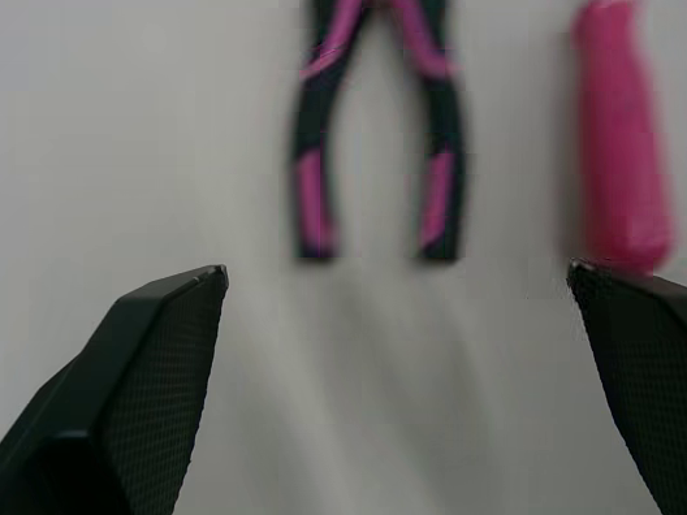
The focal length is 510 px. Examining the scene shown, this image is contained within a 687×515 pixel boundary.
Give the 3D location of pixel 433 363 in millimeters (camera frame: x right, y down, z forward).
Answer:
(28, 33, 162)

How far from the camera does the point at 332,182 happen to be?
18.0 cm

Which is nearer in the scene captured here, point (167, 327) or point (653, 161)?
point (167, 327)

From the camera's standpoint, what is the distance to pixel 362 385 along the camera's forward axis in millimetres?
166

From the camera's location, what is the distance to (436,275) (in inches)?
6.59

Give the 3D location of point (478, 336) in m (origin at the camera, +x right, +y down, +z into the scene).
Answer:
(0.042, 0.025, 0.159)

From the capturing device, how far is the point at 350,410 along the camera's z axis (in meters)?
0.165

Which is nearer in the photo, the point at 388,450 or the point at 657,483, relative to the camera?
the point at 657,483

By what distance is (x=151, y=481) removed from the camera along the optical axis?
6.8 centimetres

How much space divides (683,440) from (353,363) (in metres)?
0.110

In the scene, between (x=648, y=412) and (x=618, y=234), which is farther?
(x=618, y=234)

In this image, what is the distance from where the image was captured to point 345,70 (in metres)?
0.172

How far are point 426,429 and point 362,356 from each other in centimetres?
3.0

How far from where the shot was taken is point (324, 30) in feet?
0.564

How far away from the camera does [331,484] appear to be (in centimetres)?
16.1

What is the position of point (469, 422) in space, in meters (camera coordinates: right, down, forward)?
(0.038, 0.050, 0.155)

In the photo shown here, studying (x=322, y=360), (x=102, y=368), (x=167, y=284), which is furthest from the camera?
(x=322, y=360)

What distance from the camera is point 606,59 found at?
152 mm

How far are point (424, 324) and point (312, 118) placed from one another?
7.6 centimetres

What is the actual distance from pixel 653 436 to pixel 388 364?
0.319 ft

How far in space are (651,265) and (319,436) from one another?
111 millimetres

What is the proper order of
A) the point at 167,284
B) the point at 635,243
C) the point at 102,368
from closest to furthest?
the point at 102,368 < the point at 167,284 < the point at 635,243

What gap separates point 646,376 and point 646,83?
112 millimetres
